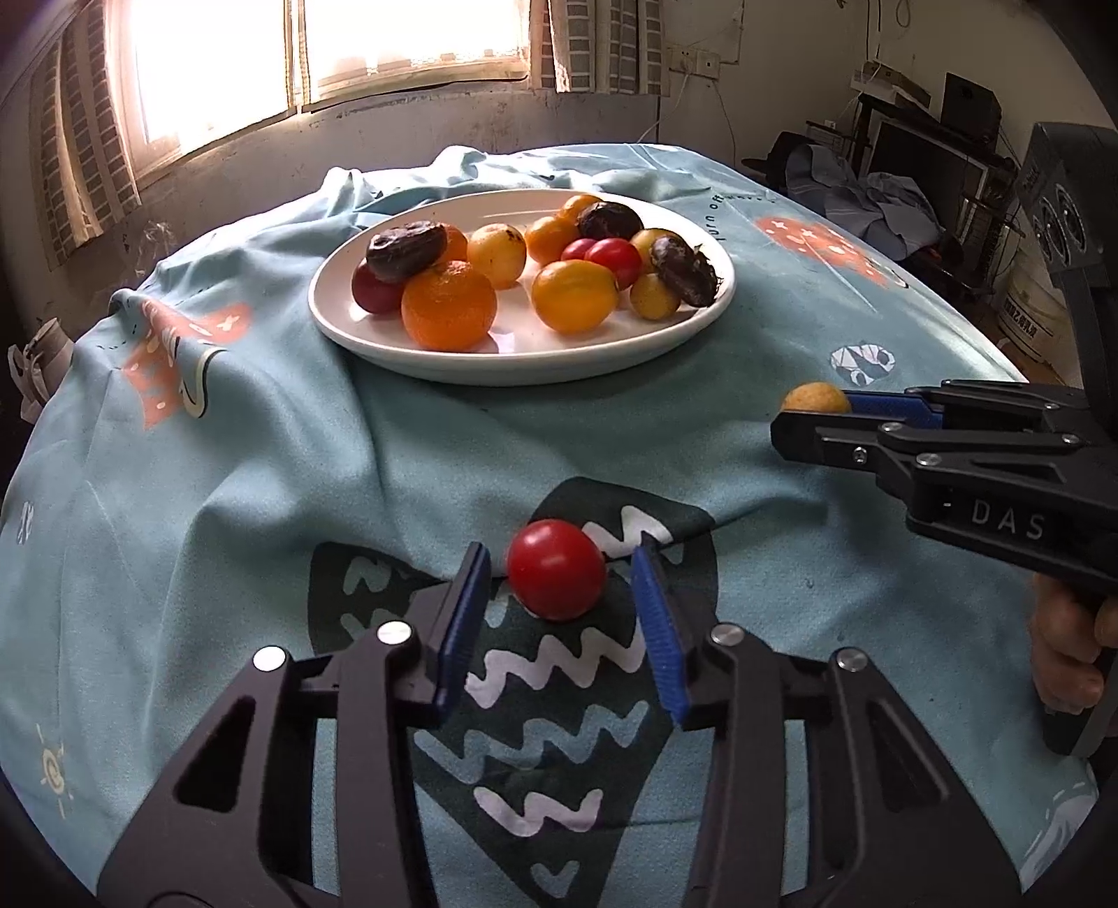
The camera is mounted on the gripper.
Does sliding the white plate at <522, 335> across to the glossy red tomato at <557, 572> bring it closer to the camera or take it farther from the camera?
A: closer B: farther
A
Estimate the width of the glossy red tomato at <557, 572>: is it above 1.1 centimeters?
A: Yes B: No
A
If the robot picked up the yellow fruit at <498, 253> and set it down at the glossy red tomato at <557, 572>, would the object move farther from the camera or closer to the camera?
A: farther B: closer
B
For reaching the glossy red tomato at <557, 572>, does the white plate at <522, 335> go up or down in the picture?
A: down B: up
A
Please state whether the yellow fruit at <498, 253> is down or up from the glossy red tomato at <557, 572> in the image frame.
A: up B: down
A
